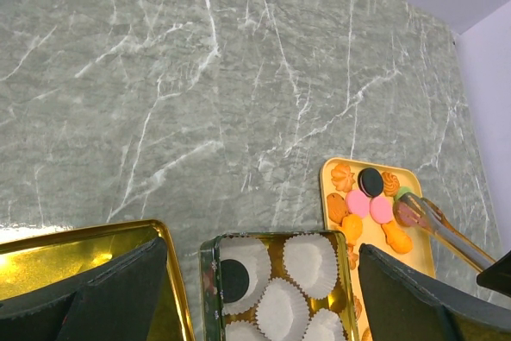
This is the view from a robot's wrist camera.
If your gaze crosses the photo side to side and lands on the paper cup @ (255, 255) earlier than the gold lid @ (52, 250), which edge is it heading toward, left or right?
Left

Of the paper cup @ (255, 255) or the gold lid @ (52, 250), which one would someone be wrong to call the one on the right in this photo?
The gold lid

